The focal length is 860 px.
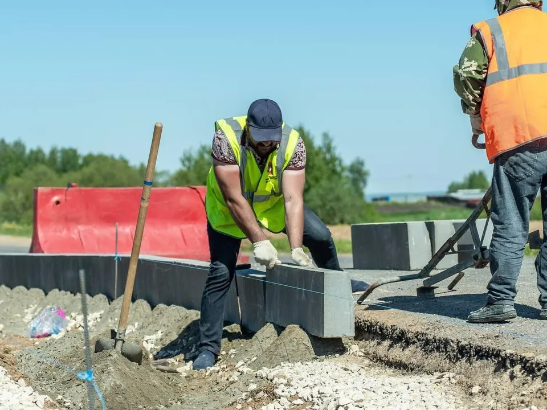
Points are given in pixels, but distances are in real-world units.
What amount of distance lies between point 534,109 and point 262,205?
2.15 m

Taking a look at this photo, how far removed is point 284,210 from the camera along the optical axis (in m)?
6.46

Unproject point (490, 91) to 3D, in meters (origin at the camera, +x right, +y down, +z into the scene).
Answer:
(1.33, -0.69, 5.31)

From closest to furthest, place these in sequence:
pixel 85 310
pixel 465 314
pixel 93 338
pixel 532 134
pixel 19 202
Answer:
pixel 85 310
pixel 532 134
pixel 465 314
pixel 93 338
pixel 19 202

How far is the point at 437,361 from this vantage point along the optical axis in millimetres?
5182

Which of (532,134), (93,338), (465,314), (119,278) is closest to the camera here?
(532,134)

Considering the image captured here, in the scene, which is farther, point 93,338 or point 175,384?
point 93,338

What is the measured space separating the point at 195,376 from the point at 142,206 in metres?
1.34

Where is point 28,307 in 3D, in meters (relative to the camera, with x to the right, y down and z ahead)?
(-2.94, 1.24, 10.22)

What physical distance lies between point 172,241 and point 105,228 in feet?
3.45

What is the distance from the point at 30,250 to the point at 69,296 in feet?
11.2

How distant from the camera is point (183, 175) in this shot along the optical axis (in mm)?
65192

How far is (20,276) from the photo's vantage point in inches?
430

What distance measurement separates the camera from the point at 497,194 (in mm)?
5374

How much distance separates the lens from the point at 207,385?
6.10 meters

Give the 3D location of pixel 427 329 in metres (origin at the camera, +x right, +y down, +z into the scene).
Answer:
(0.98, 0.79, 5.51)

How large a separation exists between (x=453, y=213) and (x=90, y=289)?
53989mm

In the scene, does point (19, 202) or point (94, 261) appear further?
point (19, 202)

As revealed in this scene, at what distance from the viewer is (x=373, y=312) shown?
6.32 m

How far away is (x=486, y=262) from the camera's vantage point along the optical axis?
19.3ft

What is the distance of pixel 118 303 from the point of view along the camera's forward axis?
915cm

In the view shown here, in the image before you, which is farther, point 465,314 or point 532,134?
point 465,314

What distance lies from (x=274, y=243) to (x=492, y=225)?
10.8m
